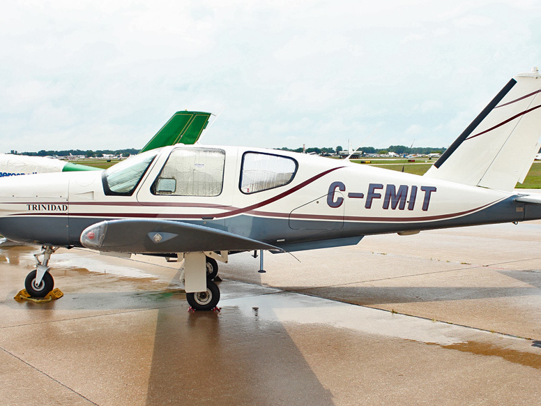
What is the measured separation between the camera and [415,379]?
493 cm

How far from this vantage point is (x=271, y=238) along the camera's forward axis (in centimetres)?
762

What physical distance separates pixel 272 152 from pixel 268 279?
272cm

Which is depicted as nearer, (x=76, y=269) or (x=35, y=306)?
(x=35, y=306)

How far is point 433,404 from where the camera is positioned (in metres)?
4.39

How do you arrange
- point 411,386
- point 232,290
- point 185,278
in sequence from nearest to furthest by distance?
point 411,386 → point 185,278 → point 232,290

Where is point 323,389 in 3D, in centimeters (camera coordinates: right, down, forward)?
(45, 158, 477)

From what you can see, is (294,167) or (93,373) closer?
(93,373)

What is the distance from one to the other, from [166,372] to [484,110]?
6323 millimetres

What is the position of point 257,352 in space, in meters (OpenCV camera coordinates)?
(-0.13, 1.53, 5.78)

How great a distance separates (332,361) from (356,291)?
10.5 ft

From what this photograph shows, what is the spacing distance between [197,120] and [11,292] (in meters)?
10.7

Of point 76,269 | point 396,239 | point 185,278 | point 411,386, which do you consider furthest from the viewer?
point 396,239

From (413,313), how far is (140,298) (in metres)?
3.84

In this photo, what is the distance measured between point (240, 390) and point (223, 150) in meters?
3.63

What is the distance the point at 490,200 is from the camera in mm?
8180

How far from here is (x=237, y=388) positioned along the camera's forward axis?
189 inches

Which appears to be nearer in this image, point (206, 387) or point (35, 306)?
point (206, 387)

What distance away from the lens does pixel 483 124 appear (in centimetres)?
873

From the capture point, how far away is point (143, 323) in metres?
6.89

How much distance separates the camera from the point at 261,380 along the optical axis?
4.99 meters

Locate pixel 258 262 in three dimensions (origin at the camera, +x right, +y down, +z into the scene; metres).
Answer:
(-0.24, 1.19, 11.30)

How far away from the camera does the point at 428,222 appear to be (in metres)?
7.98
